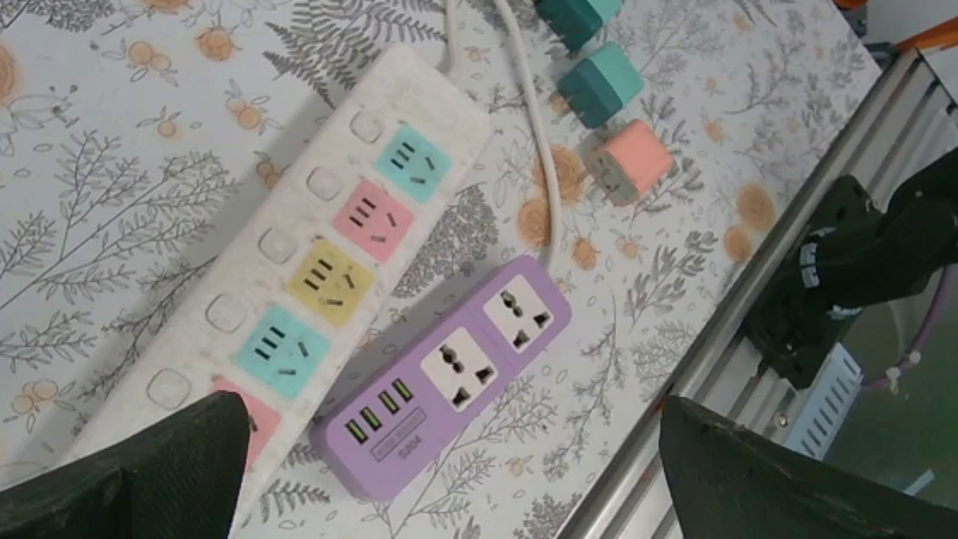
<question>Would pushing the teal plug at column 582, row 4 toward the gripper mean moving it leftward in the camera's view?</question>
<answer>yes</answer>
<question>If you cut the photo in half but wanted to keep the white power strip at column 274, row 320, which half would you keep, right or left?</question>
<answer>left</answer>
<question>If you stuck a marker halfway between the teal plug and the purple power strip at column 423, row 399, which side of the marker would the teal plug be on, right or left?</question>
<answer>right</answer>
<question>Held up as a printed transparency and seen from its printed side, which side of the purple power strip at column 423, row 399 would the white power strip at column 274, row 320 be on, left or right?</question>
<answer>left</answer>
